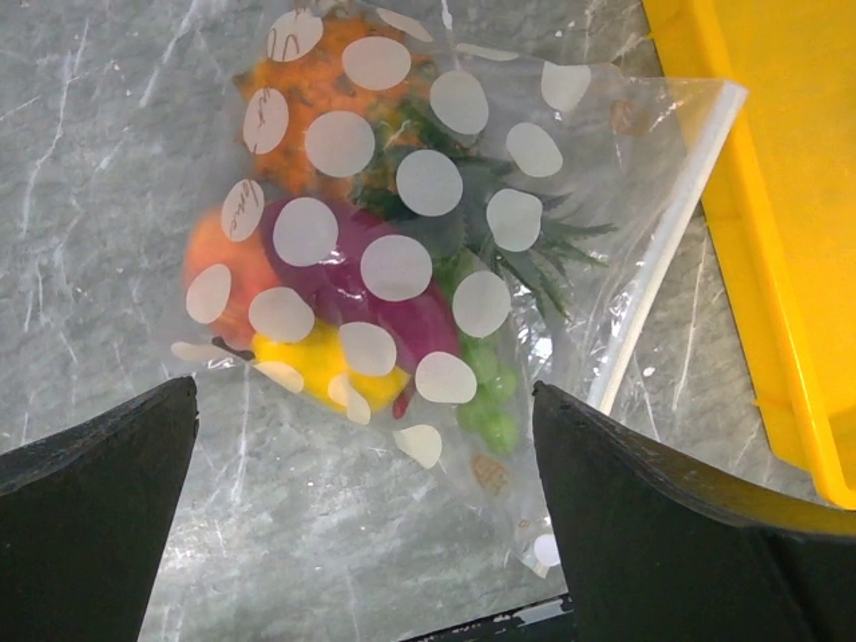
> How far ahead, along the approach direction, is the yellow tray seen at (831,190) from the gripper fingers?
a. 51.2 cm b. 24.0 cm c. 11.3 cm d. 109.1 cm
b
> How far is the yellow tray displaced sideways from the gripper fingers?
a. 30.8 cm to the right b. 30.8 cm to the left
a
